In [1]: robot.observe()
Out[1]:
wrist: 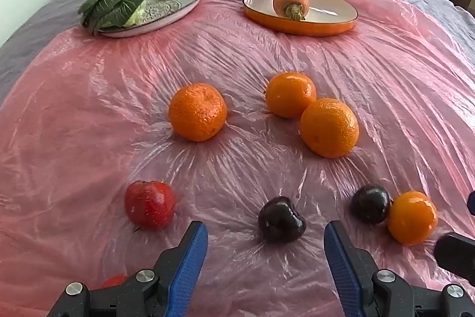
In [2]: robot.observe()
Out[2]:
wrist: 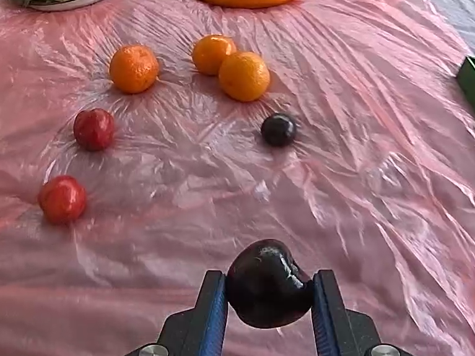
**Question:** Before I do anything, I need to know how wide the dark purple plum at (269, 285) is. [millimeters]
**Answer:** Around 25 mm.

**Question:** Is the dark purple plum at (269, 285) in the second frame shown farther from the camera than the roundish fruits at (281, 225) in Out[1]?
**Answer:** No.

